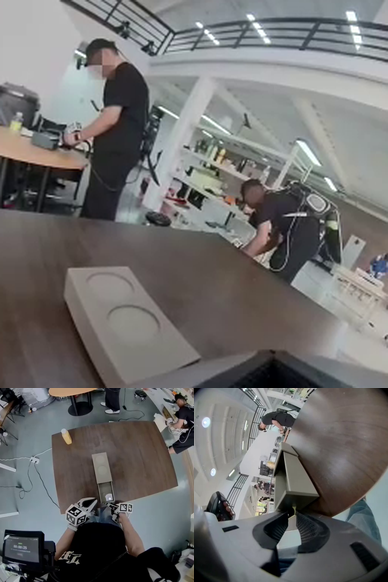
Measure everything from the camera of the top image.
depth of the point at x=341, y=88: 1.97 m
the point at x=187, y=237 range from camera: 0.97 m
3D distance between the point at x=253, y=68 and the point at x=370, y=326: 5.00 m
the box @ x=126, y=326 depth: 0.30 m
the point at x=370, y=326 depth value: 2.90 m
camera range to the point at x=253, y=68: 2.89 m
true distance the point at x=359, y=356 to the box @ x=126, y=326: 3.46 m
